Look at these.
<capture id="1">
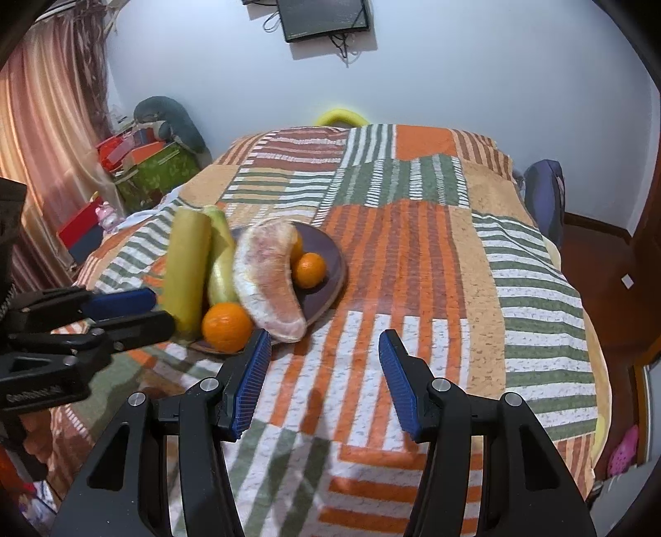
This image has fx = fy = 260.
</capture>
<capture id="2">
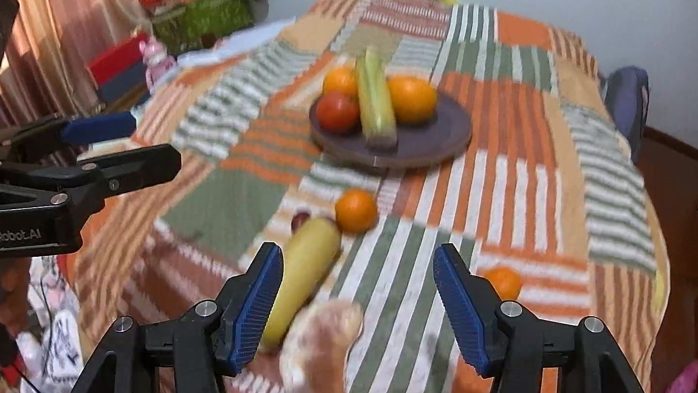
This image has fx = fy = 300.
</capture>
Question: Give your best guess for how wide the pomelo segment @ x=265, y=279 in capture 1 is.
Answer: about 4.5 cm

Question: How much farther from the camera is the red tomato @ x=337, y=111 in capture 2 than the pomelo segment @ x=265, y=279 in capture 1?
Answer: 10.6 cm

